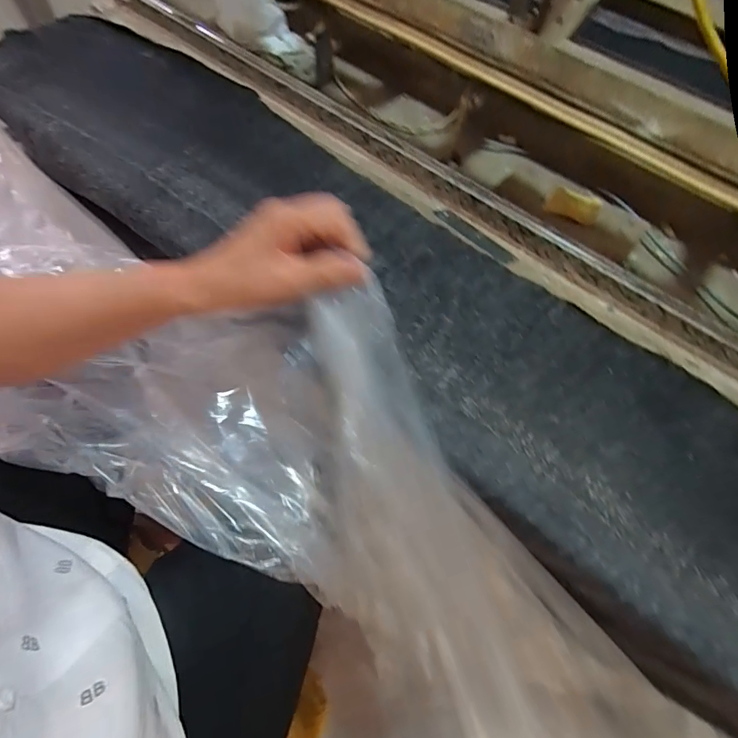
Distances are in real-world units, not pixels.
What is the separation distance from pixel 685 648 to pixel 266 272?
15.16 inches

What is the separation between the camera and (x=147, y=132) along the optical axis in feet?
1.533

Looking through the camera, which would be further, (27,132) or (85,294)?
(27,132)

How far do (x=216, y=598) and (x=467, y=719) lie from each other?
461 mm

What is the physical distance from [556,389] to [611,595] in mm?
155

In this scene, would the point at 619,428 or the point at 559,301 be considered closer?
the point at 619,428

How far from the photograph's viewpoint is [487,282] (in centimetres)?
38.9

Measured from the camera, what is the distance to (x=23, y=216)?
493 millimetres

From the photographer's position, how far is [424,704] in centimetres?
60.3

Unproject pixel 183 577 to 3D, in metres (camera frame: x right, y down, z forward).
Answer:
(-0.194, 0.218, 0.423)

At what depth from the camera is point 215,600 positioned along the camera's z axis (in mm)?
424

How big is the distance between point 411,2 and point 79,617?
53.6 cm

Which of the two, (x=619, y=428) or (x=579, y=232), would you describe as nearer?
(x=619, y=428)

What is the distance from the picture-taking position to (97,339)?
324 millimetres

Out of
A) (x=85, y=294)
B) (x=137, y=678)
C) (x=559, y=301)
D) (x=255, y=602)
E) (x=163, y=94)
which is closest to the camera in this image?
(x=137, y=678)

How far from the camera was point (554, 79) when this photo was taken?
1.042 ft

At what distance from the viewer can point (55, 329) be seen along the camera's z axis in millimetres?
313

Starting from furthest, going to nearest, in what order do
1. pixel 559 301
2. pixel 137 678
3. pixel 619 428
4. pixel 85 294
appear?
pixel 559 301 → pixel 619 428 → pixel 85 294 → pixel 137 678

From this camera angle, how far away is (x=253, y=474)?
16.62 inches

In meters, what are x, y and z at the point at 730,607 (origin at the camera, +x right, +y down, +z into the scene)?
(0.250, 0.165, 0.280)

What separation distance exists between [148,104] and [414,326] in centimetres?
43.2

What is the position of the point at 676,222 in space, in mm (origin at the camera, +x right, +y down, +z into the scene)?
(332, -158, 436)

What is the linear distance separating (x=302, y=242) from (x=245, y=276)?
0.049 m
